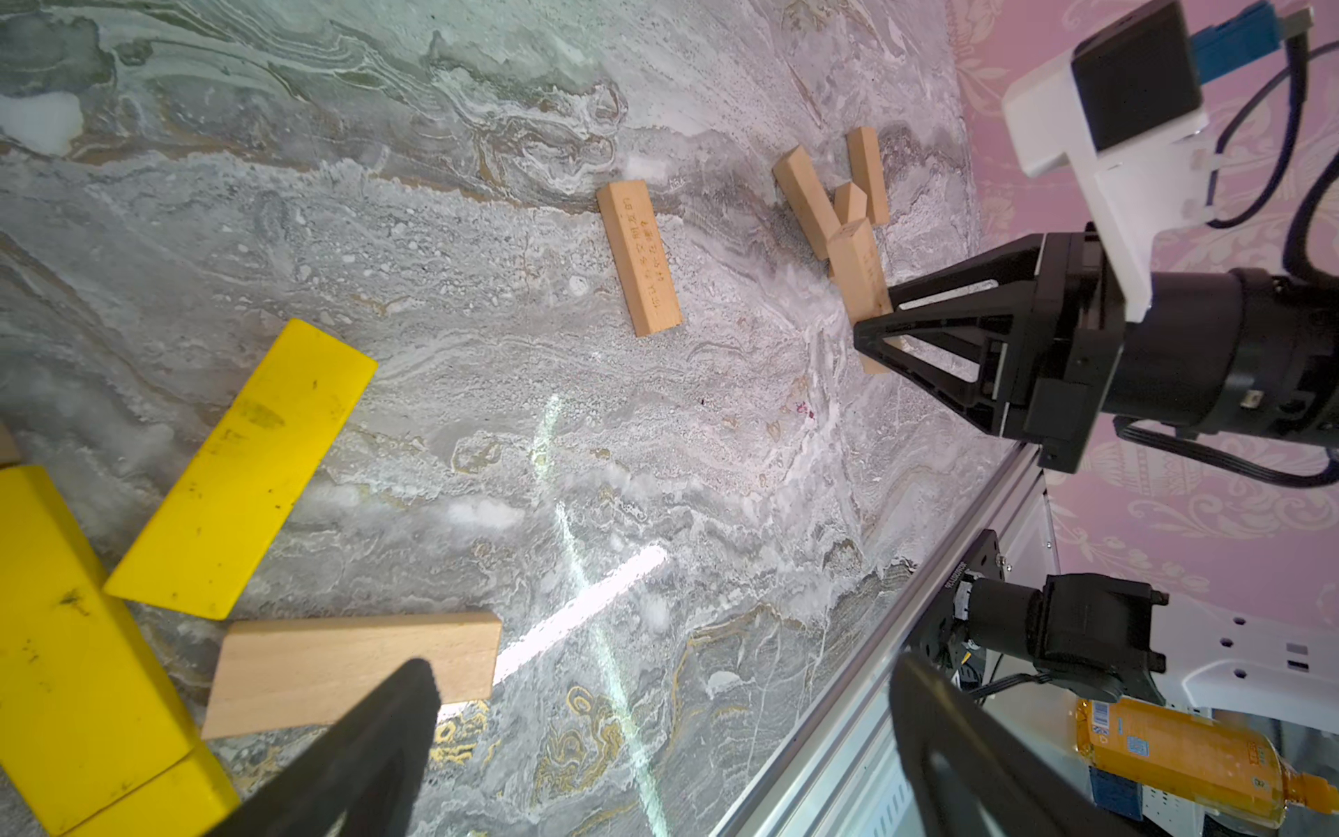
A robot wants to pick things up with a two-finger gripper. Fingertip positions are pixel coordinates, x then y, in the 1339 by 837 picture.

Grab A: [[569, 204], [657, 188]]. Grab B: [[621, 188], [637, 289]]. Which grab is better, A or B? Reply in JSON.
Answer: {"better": "A", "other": "finger_hits_object"}

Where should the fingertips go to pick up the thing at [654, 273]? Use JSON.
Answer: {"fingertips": [[591, 250], [663, 229]]}

